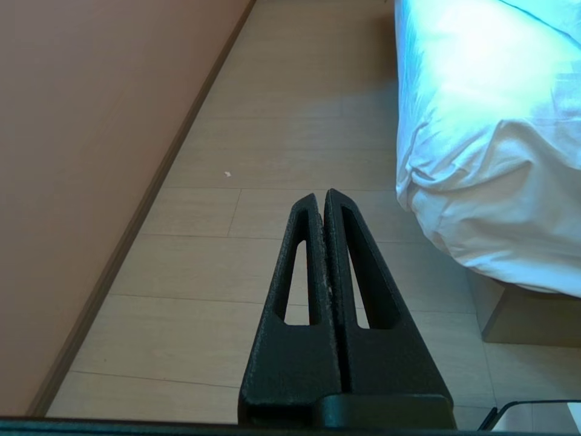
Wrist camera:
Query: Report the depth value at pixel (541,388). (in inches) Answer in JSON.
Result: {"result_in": 28.3}
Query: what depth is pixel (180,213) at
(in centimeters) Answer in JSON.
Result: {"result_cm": 114.5}
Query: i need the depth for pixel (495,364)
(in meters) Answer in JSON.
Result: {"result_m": 0.756}
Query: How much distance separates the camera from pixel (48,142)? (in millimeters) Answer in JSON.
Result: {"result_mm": 777}
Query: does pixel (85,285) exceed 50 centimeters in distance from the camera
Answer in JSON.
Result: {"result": true}
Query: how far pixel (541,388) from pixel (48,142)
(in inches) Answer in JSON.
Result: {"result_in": 41.3}
